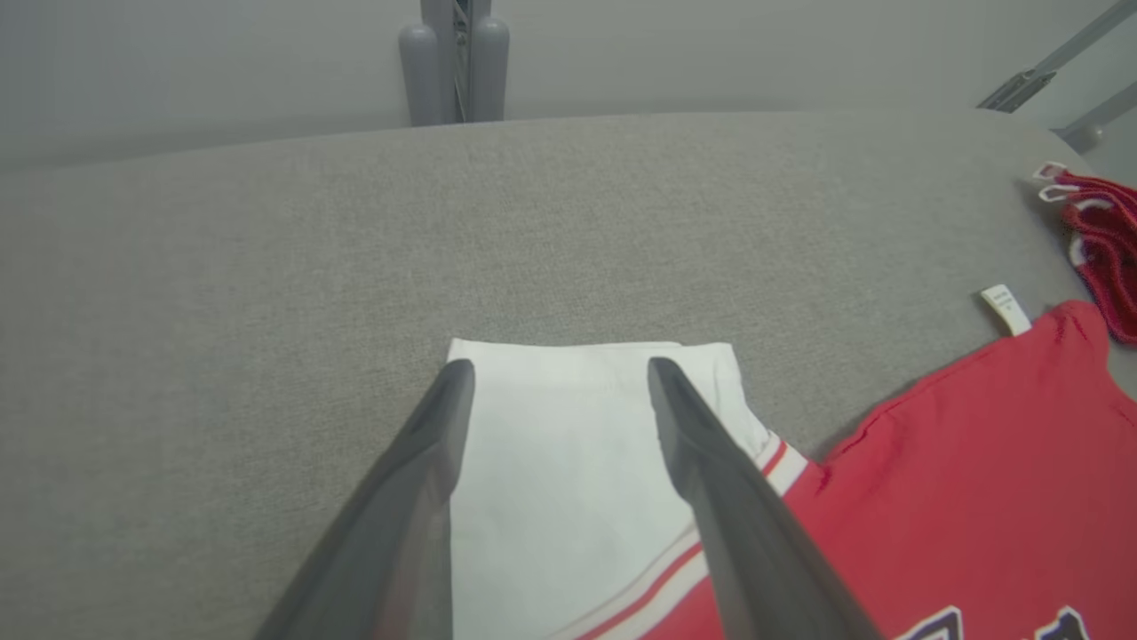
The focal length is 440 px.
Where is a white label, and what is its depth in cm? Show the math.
Pixel: (1000, 299)
Edges: (990, 287), (1025, 330)
Size in pixels = sqrt((1025 - 990)**2 + (330 - 287)**2) = 55 px
True size ~ 3.1 cm
Distance = focal length * true size / size in pixels = 440 * 3.1 / 55 = 24.8 cm
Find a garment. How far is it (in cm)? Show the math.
Pixel: (570, 514)
Edges: (626, 344), (628, 598)
Size in pixels = sqrt((628 - 626)**2 + (598 - 344)**2) = 254 px
True size ~ 10.0 cm
Distance = focal length * true size / size in pixels = 440 * 10.0 / 254 = 17.3 cm
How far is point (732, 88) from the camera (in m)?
0.610
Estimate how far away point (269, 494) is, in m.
0.151
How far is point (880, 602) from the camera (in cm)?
16.7
